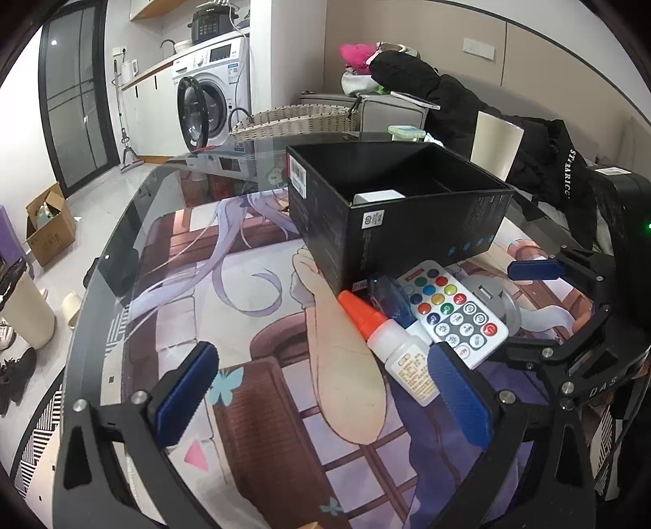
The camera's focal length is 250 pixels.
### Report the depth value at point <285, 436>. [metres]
About 0.105m from the camera.

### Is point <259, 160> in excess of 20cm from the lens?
Yes

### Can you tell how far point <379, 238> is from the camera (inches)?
It's roughly 5.5in from the lens.

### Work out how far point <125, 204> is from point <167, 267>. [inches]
roughly 64.8in

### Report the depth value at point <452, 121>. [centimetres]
Roughly 63.0cm.

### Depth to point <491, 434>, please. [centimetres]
Close to 4.9cm.

